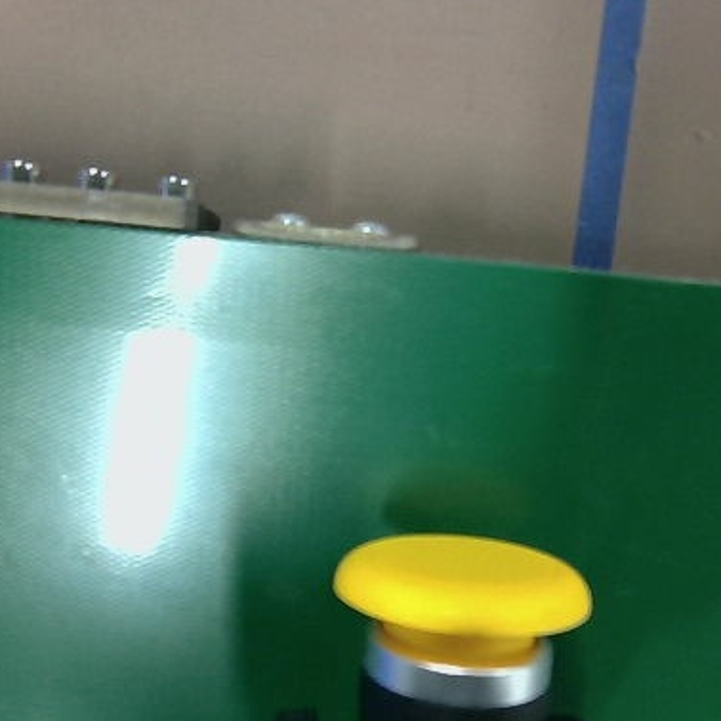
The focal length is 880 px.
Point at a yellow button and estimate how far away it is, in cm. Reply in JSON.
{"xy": [454, 597], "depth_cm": 14.0}
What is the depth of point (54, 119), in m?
0.222
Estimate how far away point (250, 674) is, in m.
0.172
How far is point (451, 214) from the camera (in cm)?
22.4
